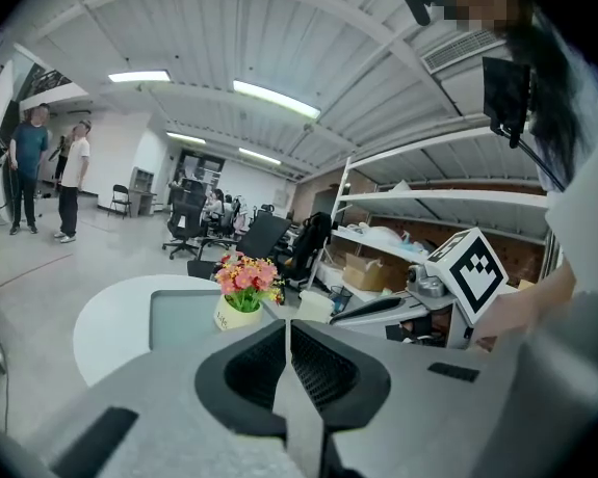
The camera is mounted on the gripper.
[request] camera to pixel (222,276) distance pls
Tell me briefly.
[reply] 0.9 ft, roughly.
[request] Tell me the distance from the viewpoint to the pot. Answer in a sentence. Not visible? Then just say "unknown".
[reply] It's roughly 1.0 ft from the lens.
